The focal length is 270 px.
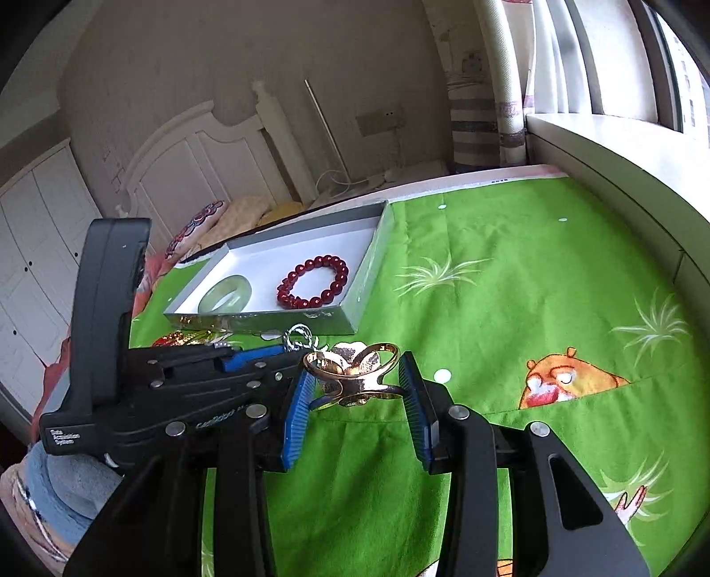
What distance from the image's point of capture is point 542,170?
310 mm

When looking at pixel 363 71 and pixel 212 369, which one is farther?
pixel 363 71

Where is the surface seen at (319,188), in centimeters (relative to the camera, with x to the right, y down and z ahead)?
(-16.0, -44.4, 109.1)

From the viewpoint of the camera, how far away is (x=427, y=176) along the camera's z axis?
0.808 m

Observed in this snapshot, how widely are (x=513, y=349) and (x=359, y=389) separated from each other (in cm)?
10.2

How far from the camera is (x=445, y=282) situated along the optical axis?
8.36 inches

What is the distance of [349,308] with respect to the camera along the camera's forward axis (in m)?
0.196

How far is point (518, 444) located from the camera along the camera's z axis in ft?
0.205

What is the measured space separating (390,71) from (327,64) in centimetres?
23.7

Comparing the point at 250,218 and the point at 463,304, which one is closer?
the point at 463,304

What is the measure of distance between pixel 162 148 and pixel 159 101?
0.275 meters

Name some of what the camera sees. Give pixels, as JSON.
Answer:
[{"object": "gold butterfly bangle", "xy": [355, 375]}, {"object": "bracelet", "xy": [313, 282]}]

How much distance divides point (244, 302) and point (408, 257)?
187mm

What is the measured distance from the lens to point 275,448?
0.205 feet

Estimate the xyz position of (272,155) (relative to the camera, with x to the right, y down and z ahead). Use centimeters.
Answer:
(-35.5, -58.1, 100.7)

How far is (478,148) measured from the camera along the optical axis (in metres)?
0.579

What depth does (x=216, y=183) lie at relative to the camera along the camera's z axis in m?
1.135
